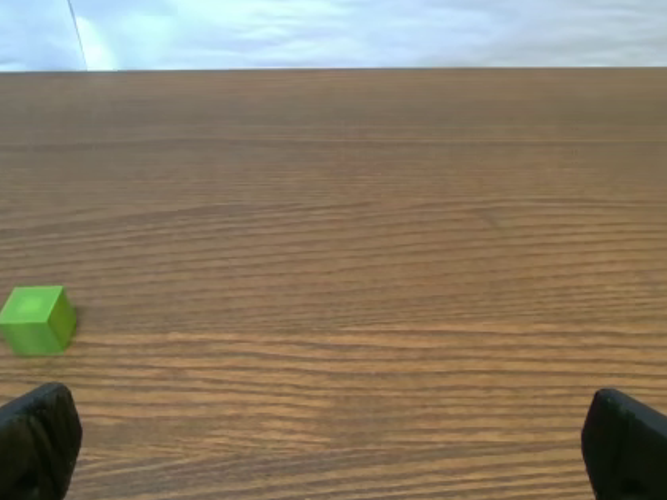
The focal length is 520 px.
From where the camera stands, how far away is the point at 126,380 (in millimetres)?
264

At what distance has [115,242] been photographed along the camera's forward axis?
349 mm

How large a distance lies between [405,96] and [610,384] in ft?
1.173

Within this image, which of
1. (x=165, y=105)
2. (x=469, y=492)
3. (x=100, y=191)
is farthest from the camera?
(x=165, y=105)

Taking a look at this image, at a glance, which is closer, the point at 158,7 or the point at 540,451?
the point at 540,451

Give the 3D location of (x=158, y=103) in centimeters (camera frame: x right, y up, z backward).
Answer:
(-17.4, 14.5, -51.4)

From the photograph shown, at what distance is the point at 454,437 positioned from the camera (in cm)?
24.2

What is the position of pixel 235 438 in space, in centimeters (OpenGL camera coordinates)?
(-4.5, -8.8, -24.0)

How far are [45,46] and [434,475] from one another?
585 mm

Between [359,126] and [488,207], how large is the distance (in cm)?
15.7

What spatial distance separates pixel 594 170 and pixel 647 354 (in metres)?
0.196

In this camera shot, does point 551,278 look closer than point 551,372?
No

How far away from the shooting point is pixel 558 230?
0.365m

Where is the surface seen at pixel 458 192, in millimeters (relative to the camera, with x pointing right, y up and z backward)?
(95, 44, -400)

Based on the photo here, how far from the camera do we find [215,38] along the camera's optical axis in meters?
0.565

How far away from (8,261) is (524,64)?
0.553 meters

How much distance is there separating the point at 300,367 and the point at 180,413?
0.064 metres

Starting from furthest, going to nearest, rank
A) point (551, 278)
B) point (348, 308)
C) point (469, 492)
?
point (551, 278) > point (348, 308) > point (469, 492)

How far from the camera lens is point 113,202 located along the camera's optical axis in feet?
1.263

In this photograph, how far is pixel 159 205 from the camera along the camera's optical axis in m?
0.382

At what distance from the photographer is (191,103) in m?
0.515

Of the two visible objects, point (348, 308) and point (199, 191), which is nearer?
point (348, 308)

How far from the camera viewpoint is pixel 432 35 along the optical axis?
1.890ft
